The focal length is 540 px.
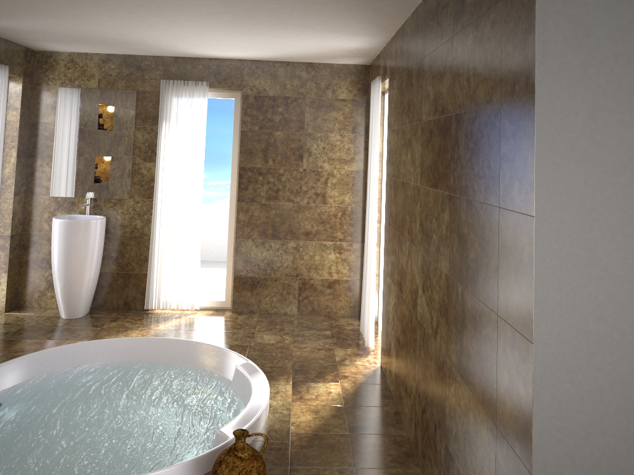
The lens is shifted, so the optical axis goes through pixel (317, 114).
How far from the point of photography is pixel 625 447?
1505 millimetres

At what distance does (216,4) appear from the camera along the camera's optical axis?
11.1 feet

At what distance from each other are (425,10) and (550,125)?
1591 millimetres

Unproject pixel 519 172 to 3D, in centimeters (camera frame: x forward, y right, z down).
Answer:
(165, 63, 18)

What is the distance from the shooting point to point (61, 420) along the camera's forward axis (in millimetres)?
2905

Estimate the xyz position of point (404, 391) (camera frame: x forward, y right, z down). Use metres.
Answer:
(3.17, 0.52, 1.64)

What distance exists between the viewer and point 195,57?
5.37 metres

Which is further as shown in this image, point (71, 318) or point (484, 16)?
point (71, 318)

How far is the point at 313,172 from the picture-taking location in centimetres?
533

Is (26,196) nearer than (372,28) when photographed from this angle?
No

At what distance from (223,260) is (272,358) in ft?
13.6

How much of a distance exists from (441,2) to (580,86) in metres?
1.23

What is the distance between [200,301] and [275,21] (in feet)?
10.1

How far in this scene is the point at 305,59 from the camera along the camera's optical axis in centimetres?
527

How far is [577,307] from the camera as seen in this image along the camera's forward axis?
1528 mm

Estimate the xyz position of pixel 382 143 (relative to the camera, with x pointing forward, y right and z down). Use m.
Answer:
(5.18, 0.63, 0.28)

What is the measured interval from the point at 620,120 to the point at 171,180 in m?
4.39

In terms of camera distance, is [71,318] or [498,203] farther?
[71,318]

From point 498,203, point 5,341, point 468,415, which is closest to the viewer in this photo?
point 498,203

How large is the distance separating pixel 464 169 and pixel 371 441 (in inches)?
70.4

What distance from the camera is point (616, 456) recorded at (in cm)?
150

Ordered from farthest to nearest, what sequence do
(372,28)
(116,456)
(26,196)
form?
(26,196)
(372,28)
(116,456)

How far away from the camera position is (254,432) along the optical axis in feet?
8.96
